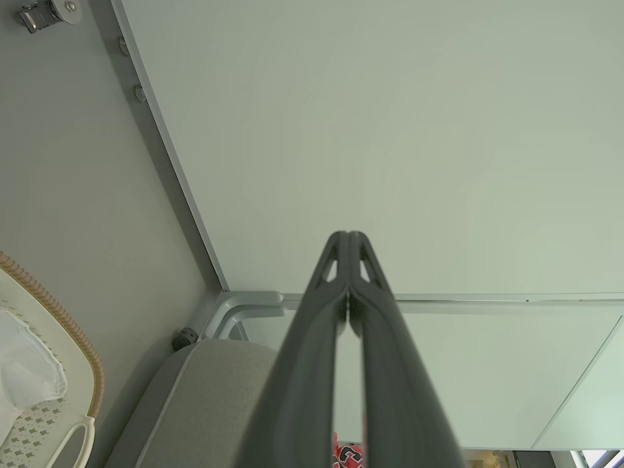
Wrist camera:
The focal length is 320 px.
Figure out whether the point at [525, 188] or the point at [448, 77] is nearer the camera.
Answer: The point at [448, 77] is closer to the camera.
How long would a straight line from the point at [392, 128] to the point at [74, 228] be, in mm?
Answer: 602 mm or so.
I'd like the distance from the camera to the point at [484, 109]. Use mm.
Answer: The point at [484, 109] sits about 551 mm away.
